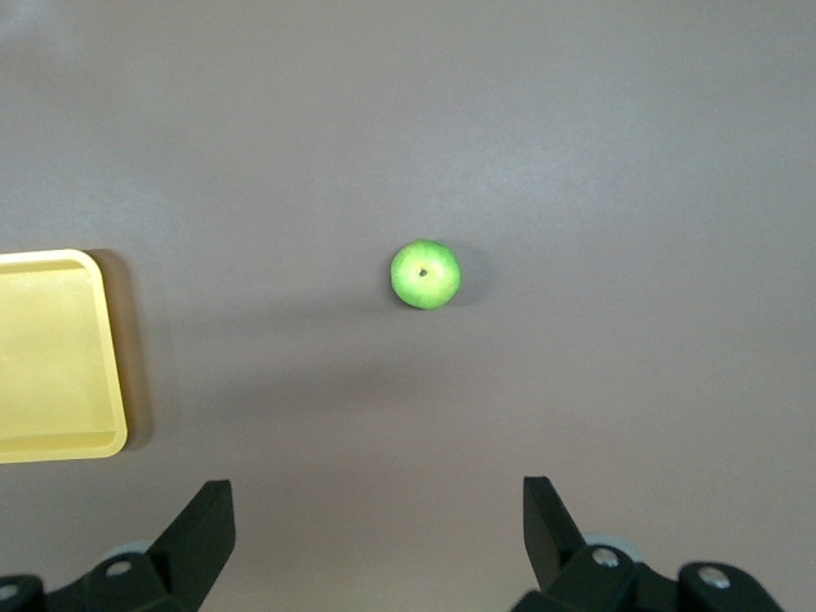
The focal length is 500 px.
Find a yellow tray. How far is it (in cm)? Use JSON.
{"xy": [60, 394], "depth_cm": 63.6}
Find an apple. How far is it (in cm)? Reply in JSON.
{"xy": [426, 274], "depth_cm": 52.2}
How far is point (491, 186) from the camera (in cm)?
57.4
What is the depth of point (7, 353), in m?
0.632
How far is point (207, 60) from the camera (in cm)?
57.3
